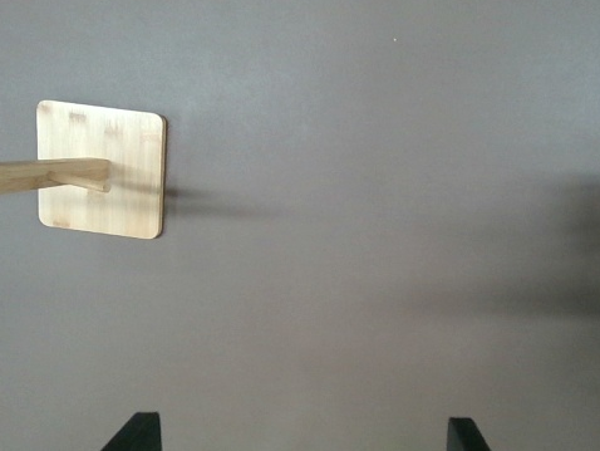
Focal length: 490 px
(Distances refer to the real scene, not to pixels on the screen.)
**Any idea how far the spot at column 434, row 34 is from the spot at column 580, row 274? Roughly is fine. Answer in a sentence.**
Taking depth into account, the spot at column 434, row 34 and the spot at column 580, row 274 are 14 inches apart.

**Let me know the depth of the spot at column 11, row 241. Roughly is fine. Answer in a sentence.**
The spot at column 11, row 241 has a depth from the camera of 27 inches.

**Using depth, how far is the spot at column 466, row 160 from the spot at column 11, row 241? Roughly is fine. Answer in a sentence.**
The segment joining the spot at column 466, row 160 and the spot at column 11, row 241 has a length of 24 inches.

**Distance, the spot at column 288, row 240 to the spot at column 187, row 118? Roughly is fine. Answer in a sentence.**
The Euclidean distance from the spot at column 288, row 240 to the spot at column 187, row 118 measures 8 inches.

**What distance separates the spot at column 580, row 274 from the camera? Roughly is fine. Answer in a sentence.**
Judging by eye, the spot at column 580, row 274 is 24 inches from the camera.

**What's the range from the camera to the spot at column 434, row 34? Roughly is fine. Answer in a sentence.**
The scene depth at the spot at column 434, row 34 is 23 inches.

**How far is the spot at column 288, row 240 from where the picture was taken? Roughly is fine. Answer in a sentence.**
The distance from the camera to the spot at column 288, row 240 is 25 inches.

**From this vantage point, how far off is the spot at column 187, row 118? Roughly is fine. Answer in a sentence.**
In this image, the depth of the spot at column 187, row 118 is roughly 25 inches.

